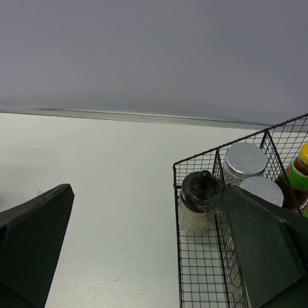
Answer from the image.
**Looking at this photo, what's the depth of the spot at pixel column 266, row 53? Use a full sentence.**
The distance between the lens and the spot at pixel column 266, row 53 is 53.5 centimeters.

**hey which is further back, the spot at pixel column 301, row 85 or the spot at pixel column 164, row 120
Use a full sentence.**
Of the spot at pixel column 301, row 85 and the spot at pixel column 164, row 120, the more distant from the viewpoint is the spot at pixel column 164, row 120.

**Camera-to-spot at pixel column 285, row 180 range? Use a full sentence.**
The image puts the spot at pixel column 285, row 180 at a depth of 34.2 centimeters.

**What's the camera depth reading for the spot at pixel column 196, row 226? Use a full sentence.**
In camera coordinates, the spot at pixel column 196, row 226 has a depth of 42.7 centimeters.

